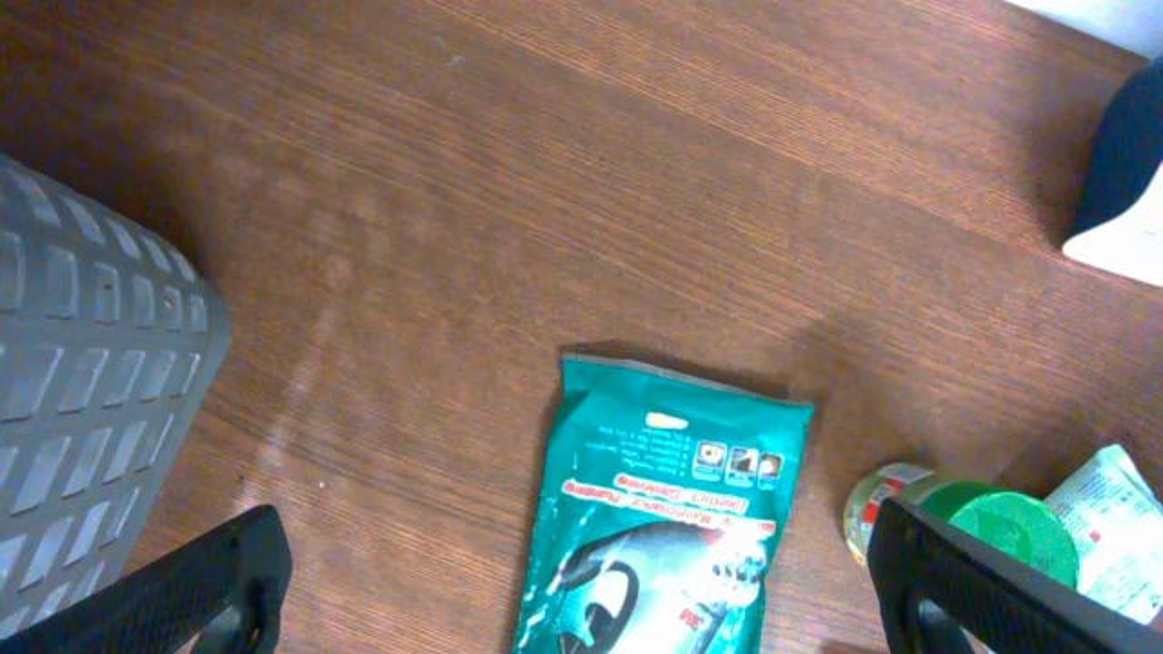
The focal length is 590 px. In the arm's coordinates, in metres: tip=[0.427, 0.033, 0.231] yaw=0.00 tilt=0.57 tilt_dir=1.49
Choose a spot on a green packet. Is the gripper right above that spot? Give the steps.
Green packet: pixel (676, 447)
Where the gripper would land: (560, 435)
Error right in the picture ~ 0.062 m
Error up in the picture ~ -0.006 m
Picture right, in the arm's axes = (cos(yaw), sin(yaw)) = (cos(0.00), sin(0.00)) = (1.000, 0.000)
Picture up, in the arm's axes = (-sin(yaw), cos(yaw)) = (0.000, 1.000)
Move = error right * picture right + error up * picture up = 0.062 * (1.000, 0.000) + (-0.006) * (0.000, 1.000) = (0.062, -0.006) m
Target = tip + move = (0.427, 0.033) + (0.062, -0.006) = (0.489, 0.027) m
Distance to move = sqrt(0.062**2 + (-0.006)**2) = 0.062 m
Lined up (within 0.02 m)? 0.062 >= 0.02, so no
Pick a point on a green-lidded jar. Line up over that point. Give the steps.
Green-lidded jar: pixel (991, 511)
Where the gripper would land: (560, 435)
Error right in the picture ~ 0.188 m
Error up in the picture ~ -0.028 m
Picture right, in the arm's axes = (cos(yaw), sin(yaw)) = (cos(0.00), sin(0.00)) = (1.000, 0.000)
Picture up, in the arm's axes = (-sin(yaw), cos(yaw)) = (0.000, 1.000)
Move = error right * picture right + error up * picture up = 0.188 * (1.000, 0.000) + (-0.028) * (0.000, 1.000) = (0.188, -0.028) m
Target = tip + move = (0.427, 0.033) + (0.188, -0.028) = (0.615, 0.005) m
Distance to move = sqrt(0.188**2 + (-0.028)**2) = 0.190 m
Lined up before moving (within 0.02 m)? 0.190 >= 0.02, so no
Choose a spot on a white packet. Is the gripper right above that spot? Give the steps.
White packet: pixel (1103, 502)
Where the gripper would land: (560, 435)
Error right in the picture ~ 0.297 m
Error up in the picture ~ -0.035 m
Picture right, in the arm's axes = (cos(yaw), sin(yaw)) = (cos(0.00), sin(0.00)) = (1.000, 0.000)
Picture up, in the arm's axes = (-sin(yaw), cos(yaw)) = (0.000, 1.000)
Move = error right * picture right + error up * picture up = 0.297 * (1.000, 0.000) + (-0.035) * (0.000, 1.000) = (0.297, -0.035) m
Target = tip + move = (0.427, 0.033) + (0.297, -0.035) = (0.724, -0.002) m
Distance to move = sqrt(0.297**2 + (-0.035)**2) = 0.299 m
Lined up (within 0.02 m)? 0.299 >= 0.02, so no
